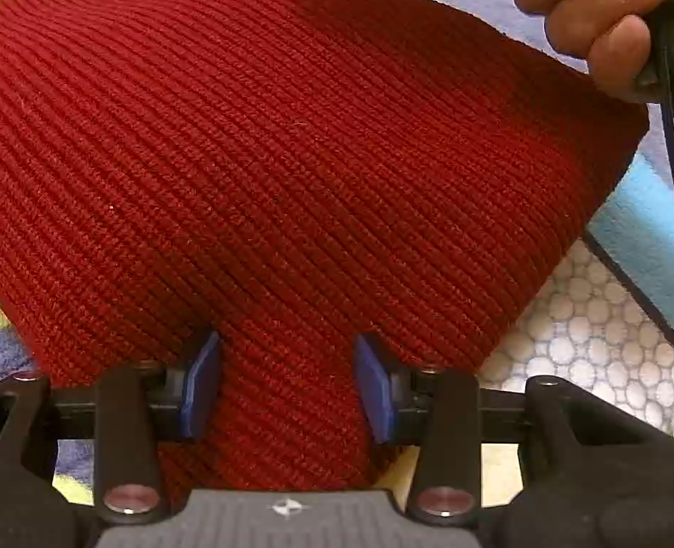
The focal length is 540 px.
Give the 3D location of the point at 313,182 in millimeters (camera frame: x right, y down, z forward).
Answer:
(-8, -29, 167)

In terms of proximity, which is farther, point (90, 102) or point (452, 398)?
point (90, 102)

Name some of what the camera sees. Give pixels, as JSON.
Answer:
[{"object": "dark red ribbed knit garment", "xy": [235, 137]}]

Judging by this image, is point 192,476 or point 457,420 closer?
point 457,420

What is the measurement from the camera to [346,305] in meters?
0.160

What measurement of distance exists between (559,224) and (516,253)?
0.027 m

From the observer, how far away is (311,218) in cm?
16.3

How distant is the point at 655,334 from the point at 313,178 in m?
0.196

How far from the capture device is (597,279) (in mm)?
251

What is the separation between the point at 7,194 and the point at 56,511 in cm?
13.6

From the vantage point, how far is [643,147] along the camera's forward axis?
31.2cm

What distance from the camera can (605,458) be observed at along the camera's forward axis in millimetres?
69

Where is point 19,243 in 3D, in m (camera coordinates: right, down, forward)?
(-0.101, -0.008, 0.149)

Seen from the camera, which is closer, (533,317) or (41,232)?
(41,232)

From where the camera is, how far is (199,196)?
0.157 m

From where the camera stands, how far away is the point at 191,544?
54 mm

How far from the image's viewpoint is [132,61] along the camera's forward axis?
17.3cm

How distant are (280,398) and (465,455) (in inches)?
3.27
